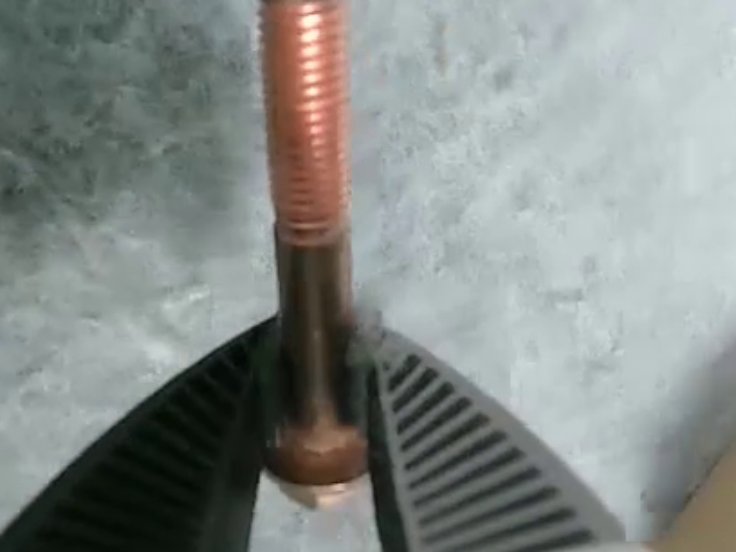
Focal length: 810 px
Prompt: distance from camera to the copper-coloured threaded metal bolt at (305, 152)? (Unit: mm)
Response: It's 105 mm away.

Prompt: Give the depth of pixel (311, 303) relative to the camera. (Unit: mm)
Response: It's roughly 115 mm from the lens.

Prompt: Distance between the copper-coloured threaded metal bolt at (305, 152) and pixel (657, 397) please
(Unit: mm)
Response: Approximately 209 mm.

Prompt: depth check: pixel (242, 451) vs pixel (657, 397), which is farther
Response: Pixel (657, 397) is the more distant one.

